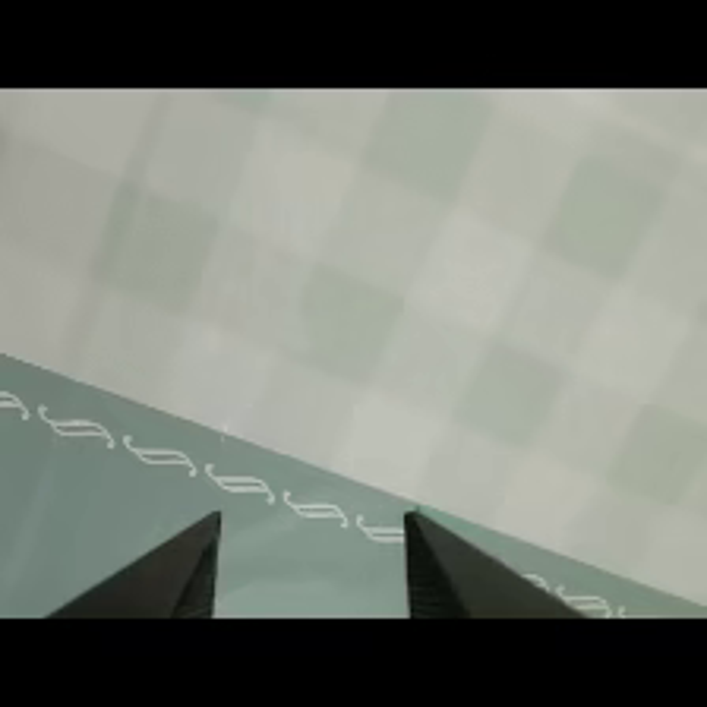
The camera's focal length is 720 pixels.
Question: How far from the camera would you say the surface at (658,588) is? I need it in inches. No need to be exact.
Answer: Somewhere near 14 in.

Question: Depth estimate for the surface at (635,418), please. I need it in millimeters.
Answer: Maybe 322 mm.

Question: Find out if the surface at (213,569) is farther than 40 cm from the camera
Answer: no

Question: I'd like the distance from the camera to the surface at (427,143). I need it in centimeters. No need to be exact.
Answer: Around 27 cm.

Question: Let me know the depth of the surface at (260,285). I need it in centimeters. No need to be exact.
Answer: About 28 cm from the camera.

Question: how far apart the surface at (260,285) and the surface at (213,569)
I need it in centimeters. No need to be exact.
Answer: Roughly 13 cm.

